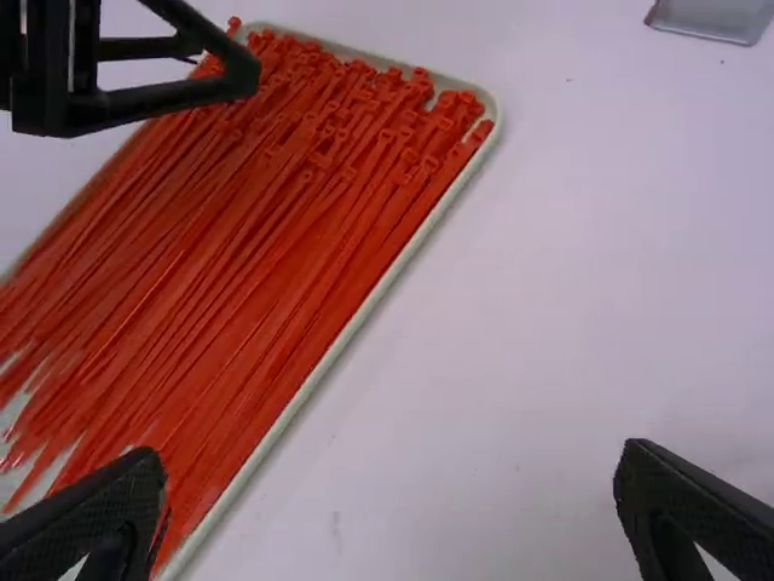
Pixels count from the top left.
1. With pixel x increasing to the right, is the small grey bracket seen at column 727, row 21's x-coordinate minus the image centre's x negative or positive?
positive
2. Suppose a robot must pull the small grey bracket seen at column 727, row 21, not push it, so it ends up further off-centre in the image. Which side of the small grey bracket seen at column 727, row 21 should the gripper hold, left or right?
right
